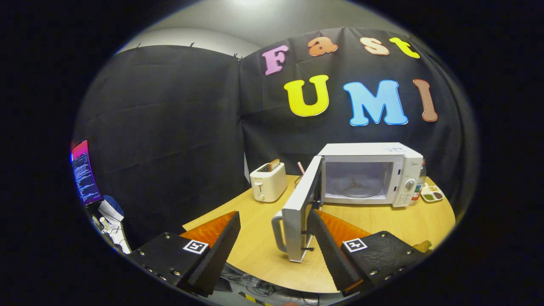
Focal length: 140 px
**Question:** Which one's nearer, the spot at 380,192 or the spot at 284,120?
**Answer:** the spot at 380,192

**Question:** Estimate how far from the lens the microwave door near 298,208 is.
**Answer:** roughly 19.7 centimeters

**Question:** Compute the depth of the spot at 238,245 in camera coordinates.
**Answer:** roughly 36.0 centimeters

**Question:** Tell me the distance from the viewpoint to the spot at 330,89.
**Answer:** roughly 72.1 centimeters

